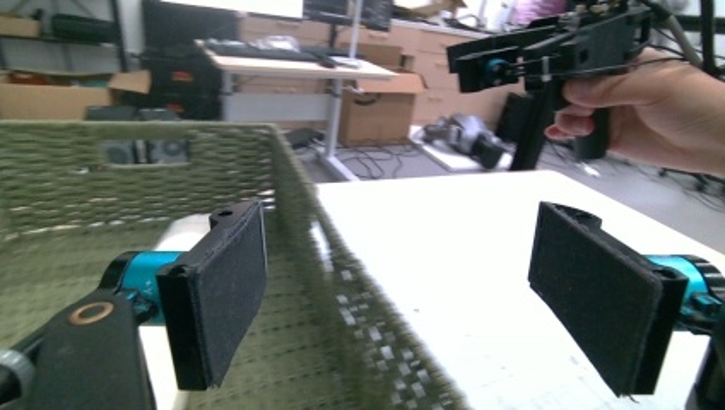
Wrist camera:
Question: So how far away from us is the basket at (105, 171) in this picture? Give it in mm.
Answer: 373

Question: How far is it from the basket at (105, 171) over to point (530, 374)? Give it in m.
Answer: 0.445

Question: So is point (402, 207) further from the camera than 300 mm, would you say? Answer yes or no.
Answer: yes

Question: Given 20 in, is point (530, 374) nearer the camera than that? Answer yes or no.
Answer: yes

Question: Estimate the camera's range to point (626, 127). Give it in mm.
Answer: 285

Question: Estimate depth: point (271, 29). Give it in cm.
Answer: 228.2

